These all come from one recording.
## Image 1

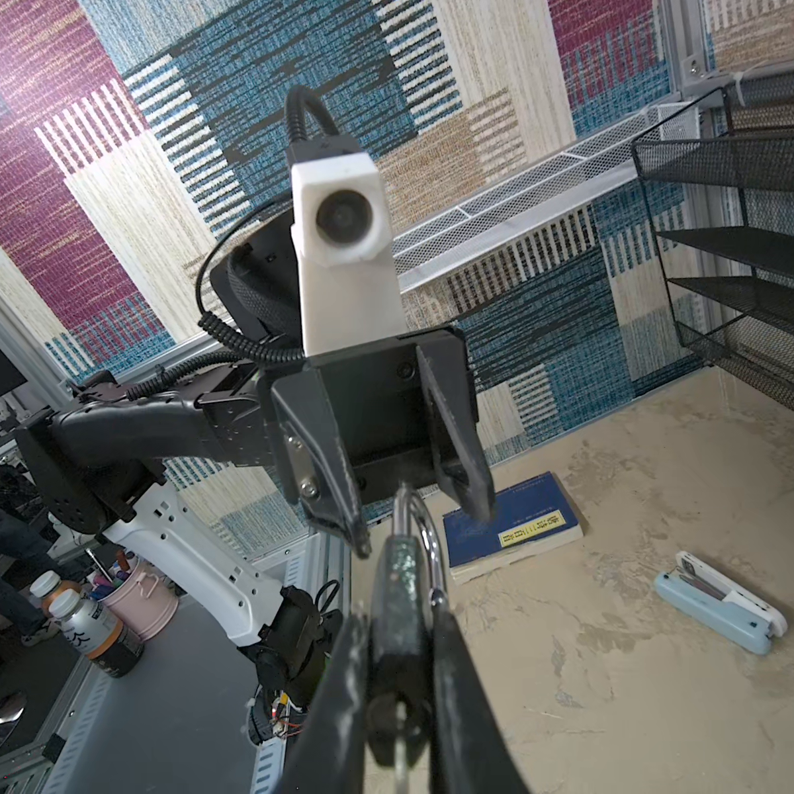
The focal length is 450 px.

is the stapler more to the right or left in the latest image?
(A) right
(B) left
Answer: A
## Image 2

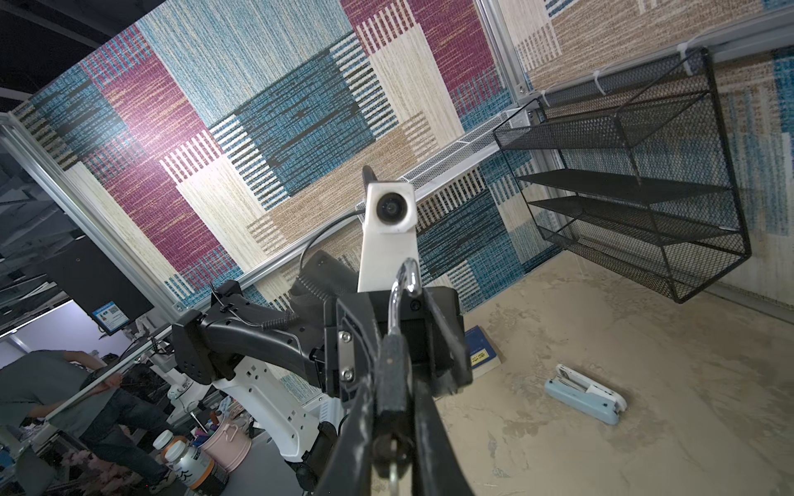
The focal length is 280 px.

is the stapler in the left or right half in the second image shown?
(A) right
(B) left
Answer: A
